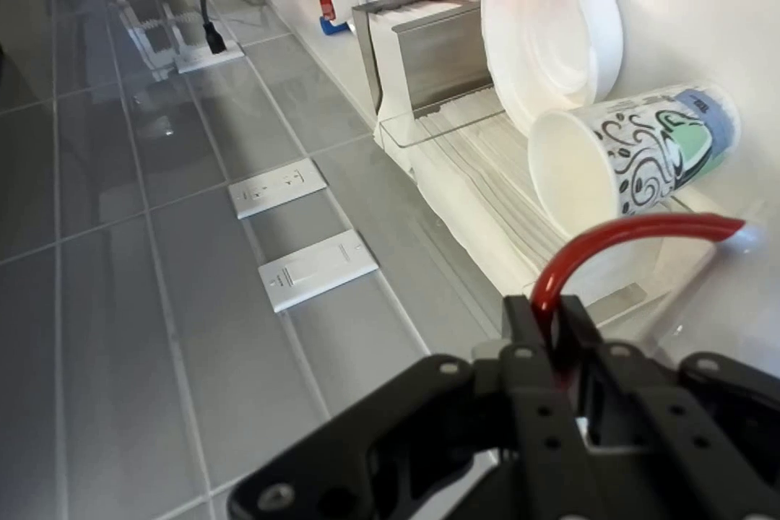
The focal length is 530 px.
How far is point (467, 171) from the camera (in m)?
0.470
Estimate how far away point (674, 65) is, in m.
0.365
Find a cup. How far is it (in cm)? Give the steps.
Position in the image: (620, 150)
Opposite edges: (619, 100), (654, 204)
Size in the image = sqrt((654 - 619)^2 + (204 - 100)^2) = 110 px
True size ≈ 6.6 cm
Depth = focal length * true size / size in the image = 530 * 6.6 / 110 = 31.8 cm
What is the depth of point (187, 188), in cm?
66.8
